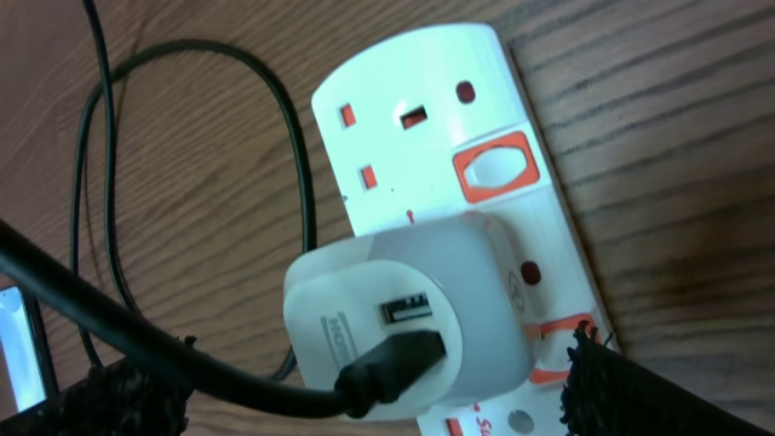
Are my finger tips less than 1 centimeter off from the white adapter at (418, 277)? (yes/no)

No

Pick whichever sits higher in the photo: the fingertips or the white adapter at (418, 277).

The white adapter at (418, 277)

